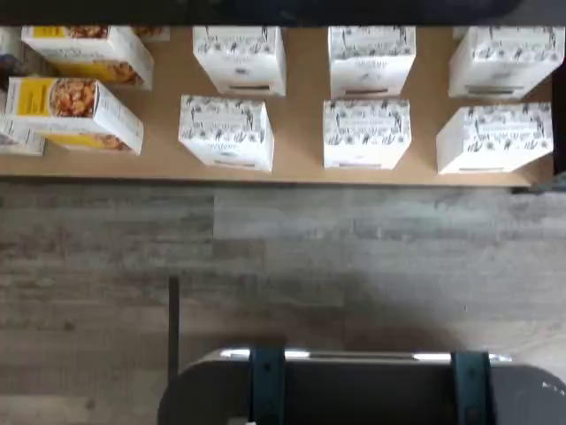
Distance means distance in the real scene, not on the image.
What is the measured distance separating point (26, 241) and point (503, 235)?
35.22 inches

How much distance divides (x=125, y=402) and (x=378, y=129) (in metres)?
0.674

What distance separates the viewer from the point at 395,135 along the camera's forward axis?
748 mm

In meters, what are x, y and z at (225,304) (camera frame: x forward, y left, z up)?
(0.995, 0.121, -0.153)

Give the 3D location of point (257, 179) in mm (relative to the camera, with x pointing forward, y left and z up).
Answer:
(943, 58, 76)

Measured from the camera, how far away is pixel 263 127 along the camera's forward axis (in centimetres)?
77.6

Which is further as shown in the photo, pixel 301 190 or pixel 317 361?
pixel 301 190

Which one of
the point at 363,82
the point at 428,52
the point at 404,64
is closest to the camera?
the point at 404,64

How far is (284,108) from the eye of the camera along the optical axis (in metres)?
0.948

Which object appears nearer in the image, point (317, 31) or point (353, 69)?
point (353, 69)

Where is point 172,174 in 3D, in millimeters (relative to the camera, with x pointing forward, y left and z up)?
(955, 211, 85)

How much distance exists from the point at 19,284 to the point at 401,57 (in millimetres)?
804

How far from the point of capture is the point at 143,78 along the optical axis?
3.084 ft

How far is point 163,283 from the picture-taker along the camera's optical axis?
1.007 metres

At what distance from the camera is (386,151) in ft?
2.583

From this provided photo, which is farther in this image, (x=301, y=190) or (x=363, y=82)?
(x=301, y=190)

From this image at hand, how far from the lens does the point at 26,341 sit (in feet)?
3.322

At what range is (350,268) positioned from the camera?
98.5 cm

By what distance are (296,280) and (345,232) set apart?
0.417ft

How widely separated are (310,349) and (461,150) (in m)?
0.448

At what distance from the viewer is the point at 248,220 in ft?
3.308

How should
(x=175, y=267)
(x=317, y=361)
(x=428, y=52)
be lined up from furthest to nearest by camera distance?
(x=175, y=267)
(x=428, y=52)
(x=317, y=361)

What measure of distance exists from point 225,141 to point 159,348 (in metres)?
0.445
